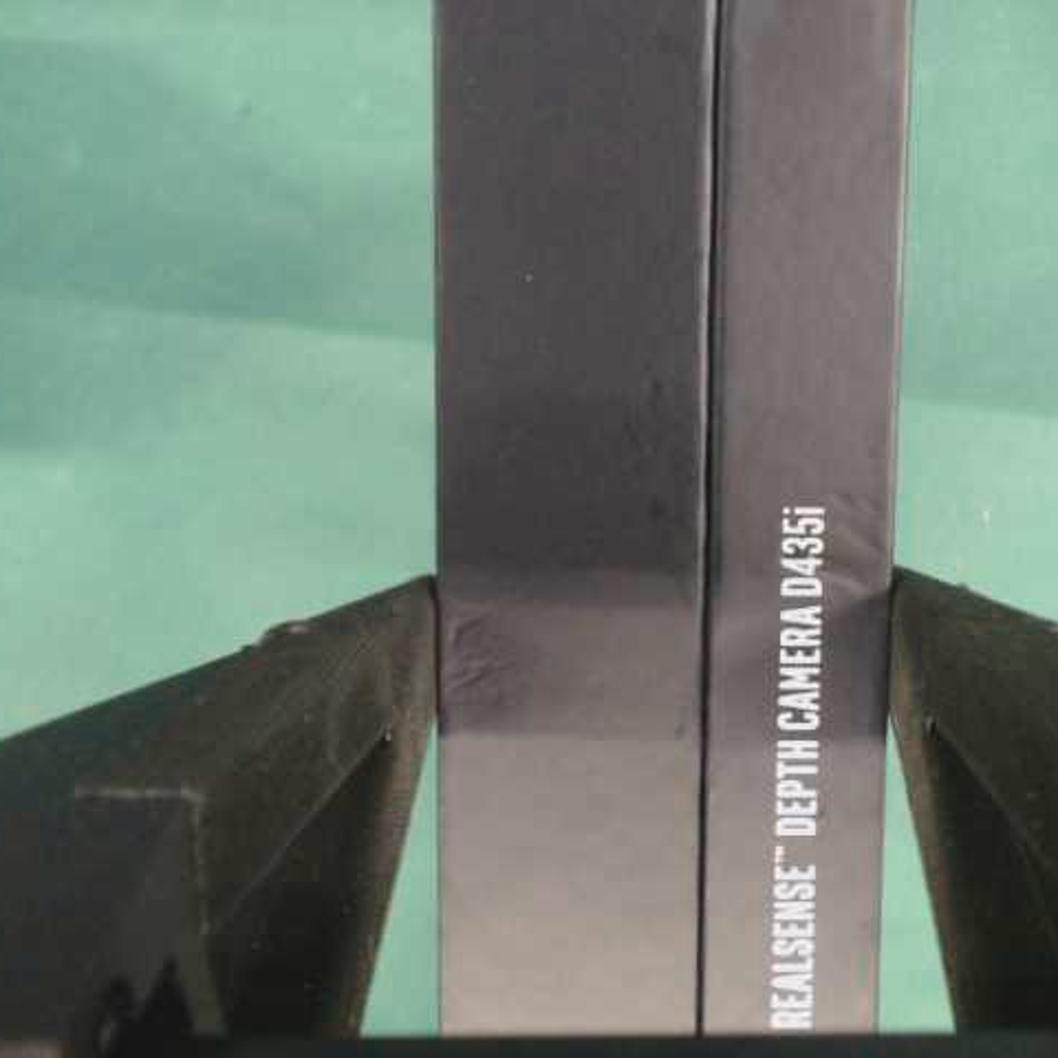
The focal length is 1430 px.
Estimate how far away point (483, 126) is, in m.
0.147
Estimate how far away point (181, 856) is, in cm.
9.2
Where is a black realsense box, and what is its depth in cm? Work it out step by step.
Position in the image: (671, 175)
Opposite edges: (441, 517), (891, 517)
Apparent size = 891 − 441 = 450 px
Actual size ≈ 4.9 cm
Distance from the camera = focal length × actual size ÷ apparent size = 1430 × 4.9 ÷ 450 = 15.6 cm
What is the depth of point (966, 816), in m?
0.133
